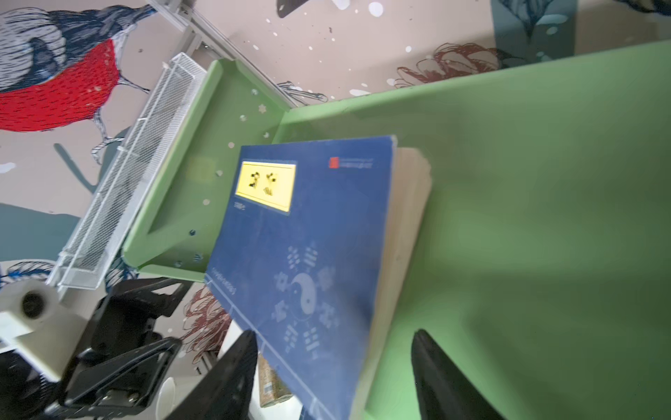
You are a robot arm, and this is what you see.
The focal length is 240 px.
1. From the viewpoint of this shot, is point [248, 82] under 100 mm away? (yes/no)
no
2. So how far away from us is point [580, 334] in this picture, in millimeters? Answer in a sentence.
Looking through the camera, point [580, 334] is about 86 mm away.
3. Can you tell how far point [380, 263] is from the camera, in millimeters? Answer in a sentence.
From the viewpoint of this photo, point [380, 263] is 102 mm away.
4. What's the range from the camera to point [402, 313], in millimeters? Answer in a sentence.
The depth of point [402, 313] is 123 mm.
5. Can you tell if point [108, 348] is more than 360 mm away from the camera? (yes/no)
no
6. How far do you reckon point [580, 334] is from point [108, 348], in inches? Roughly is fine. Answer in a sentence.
The Euclidean distance from point [580, 334] to point [108, 348] measures 14 in.
